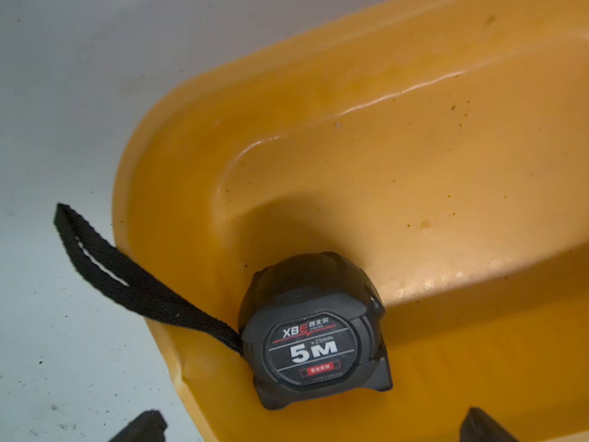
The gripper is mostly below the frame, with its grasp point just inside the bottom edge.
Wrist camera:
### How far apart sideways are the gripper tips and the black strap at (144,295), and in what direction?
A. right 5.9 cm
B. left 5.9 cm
B. left 5.9 cm

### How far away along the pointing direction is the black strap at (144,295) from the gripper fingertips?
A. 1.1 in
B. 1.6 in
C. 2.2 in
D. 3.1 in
A. 1.1 in

